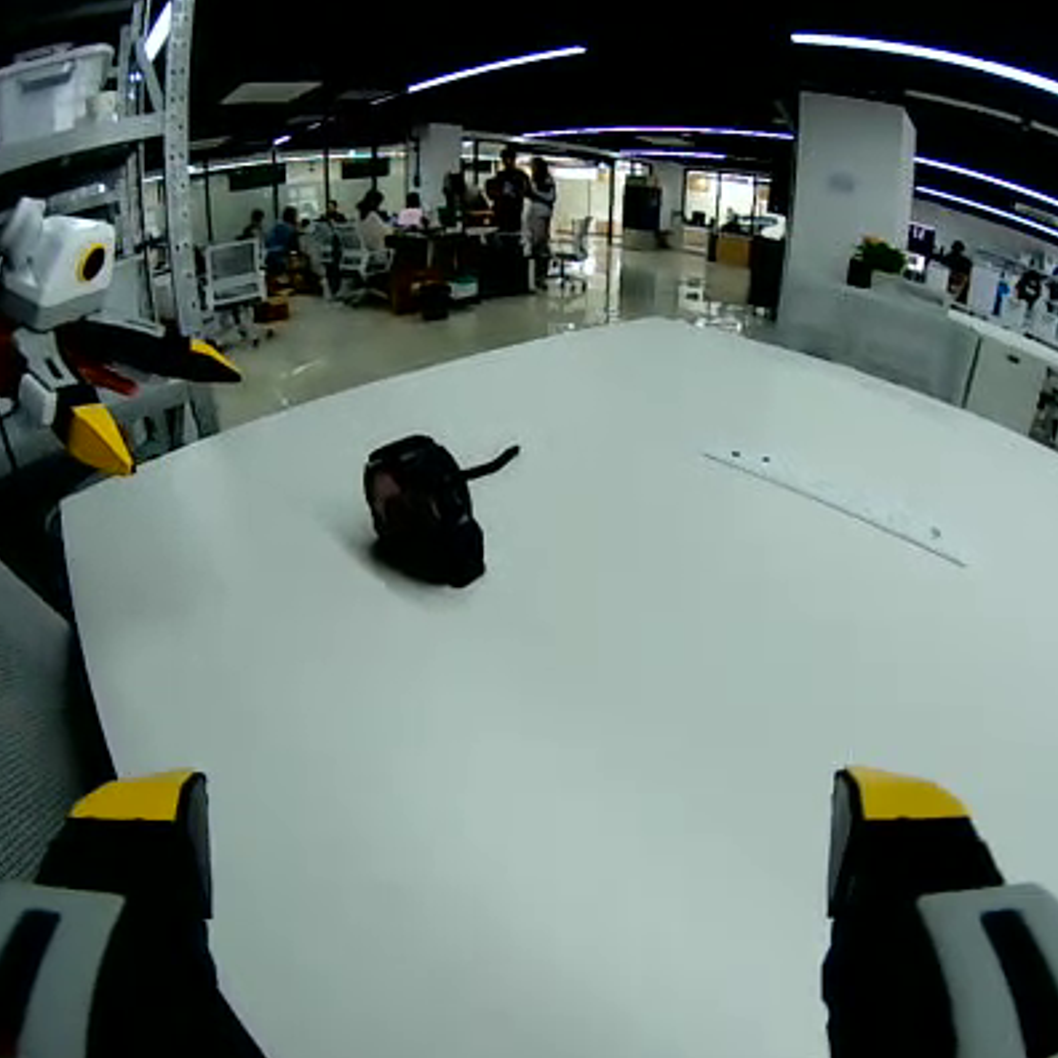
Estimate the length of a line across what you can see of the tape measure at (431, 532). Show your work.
Real size ≈ 9.2 cm
Opposite edges: (426, 581), (442, 448)
Size in the image = √((442 - 426)² + (581 - 448)²) = 134 px
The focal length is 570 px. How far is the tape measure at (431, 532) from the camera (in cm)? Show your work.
Distance = focal length × real size / size in the image = 570 × 9.2 / 134 = 39.1 cm
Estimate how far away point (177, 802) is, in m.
0.082
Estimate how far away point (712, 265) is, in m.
5.340
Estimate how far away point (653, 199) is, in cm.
522.1
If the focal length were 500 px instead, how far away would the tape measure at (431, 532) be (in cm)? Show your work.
Distance = focal length × real size / size in the image = 500 × 9.2 / 134 = 34.3 cm
